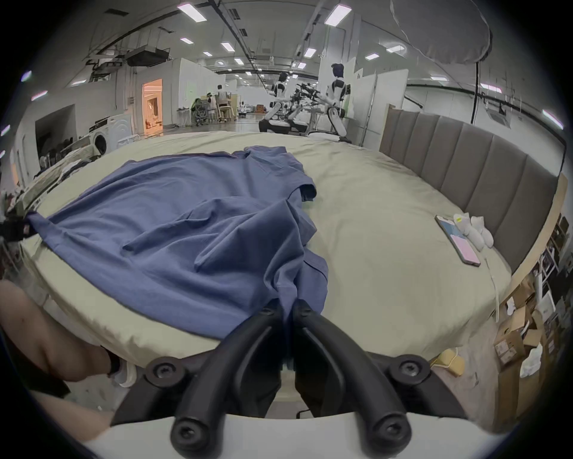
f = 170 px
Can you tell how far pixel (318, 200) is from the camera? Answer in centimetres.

I'd say 30.2 cm.

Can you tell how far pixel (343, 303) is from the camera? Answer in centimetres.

I'd say 14.9 cm.

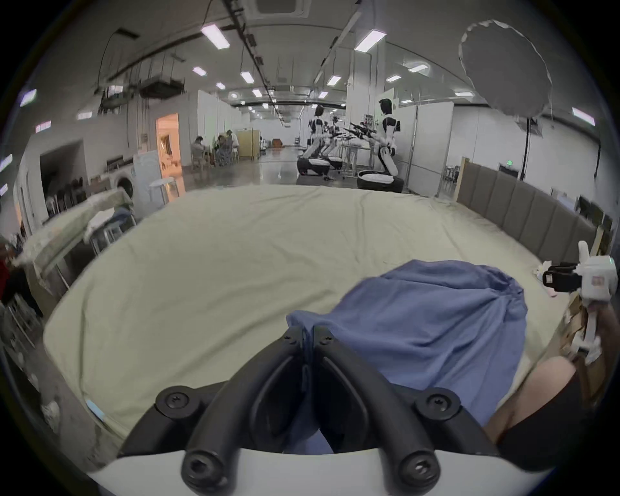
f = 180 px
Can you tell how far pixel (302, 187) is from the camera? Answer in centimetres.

I'd say 100.2 cm.

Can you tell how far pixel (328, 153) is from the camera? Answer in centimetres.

I'd say 512.3 cm.

